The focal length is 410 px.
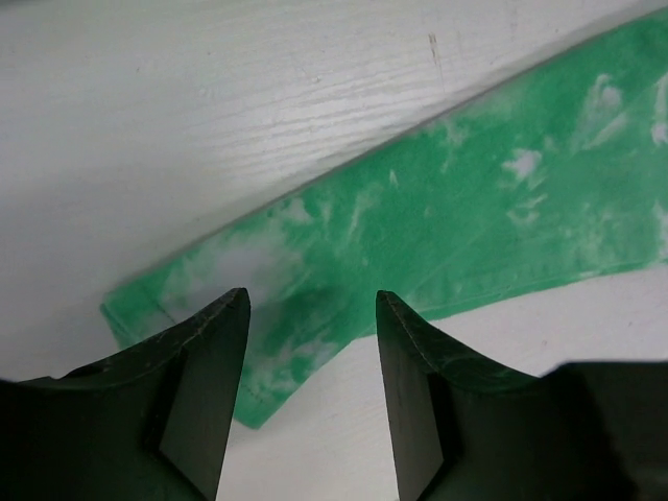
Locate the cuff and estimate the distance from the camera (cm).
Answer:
(262, 314), 17.1 cm

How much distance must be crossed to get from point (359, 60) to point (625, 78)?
0.122 metres

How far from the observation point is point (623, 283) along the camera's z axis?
0.793 feet

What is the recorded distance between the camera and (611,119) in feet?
0.611

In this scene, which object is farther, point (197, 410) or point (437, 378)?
point (197, 410)

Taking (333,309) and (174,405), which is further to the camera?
(333,309)

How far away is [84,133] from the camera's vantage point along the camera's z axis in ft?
0.506

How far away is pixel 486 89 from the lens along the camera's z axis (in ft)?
0.637

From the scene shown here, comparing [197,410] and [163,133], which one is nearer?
[197,410]

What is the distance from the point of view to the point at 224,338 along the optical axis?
115 mm

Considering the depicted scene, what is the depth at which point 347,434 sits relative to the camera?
210 mm

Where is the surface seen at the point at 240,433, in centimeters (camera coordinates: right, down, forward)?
(-4.1, 8.5, 19.4)

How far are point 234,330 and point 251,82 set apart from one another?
0.333 feet

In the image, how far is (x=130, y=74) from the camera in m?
0.155

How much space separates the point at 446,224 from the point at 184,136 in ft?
0.381

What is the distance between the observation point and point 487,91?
0.638 feet

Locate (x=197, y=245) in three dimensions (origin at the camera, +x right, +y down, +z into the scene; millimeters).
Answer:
(-54, -4, 173)

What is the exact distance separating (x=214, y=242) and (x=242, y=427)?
92mm
